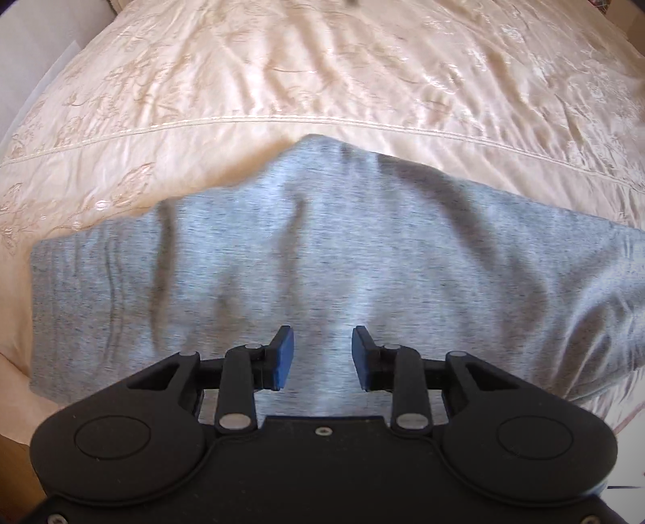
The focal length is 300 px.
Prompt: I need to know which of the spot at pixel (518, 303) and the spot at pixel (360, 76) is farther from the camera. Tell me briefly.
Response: I'd go with the spot at pixel (360, 76).

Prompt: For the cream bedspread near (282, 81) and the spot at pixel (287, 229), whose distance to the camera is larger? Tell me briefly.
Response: The cream bedspread near (282, 81) is the farther one.

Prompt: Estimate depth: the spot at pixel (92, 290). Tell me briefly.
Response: The depth is 19.7 centimetres.

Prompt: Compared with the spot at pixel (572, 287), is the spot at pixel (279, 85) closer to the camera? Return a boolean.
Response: false

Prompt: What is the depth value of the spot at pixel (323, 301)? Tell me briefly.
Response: 20.3 centimetres, roughly.

